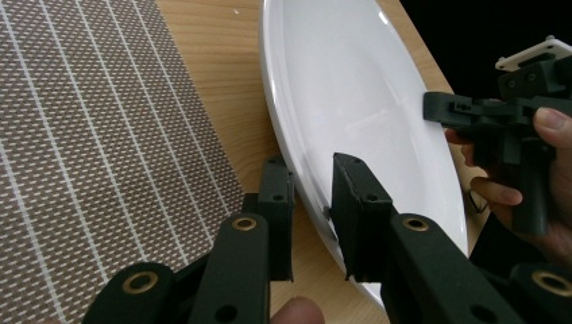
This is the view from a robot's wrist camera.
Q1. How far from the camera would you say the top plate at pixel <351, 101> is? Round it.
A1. It's 19 centimeters away.

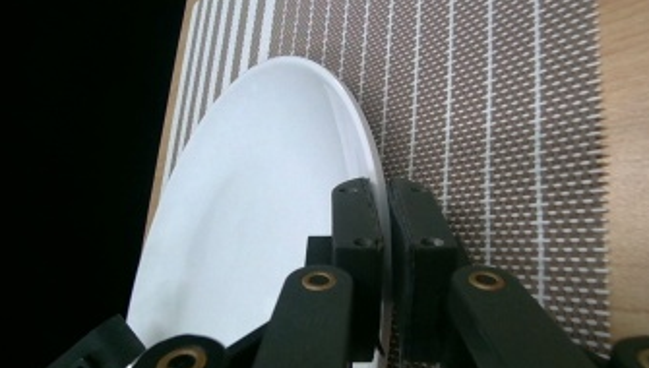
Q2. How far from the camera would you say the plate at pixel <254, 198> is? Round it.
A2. It's 19 centimeters away.

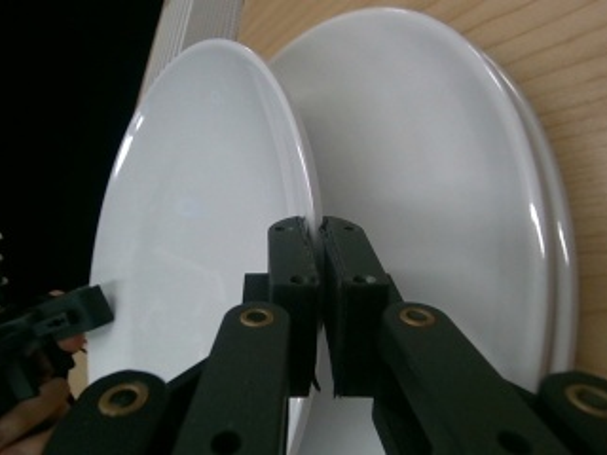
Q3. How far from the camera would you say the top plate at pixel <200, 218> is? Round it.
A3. It's 20 centimeters away.

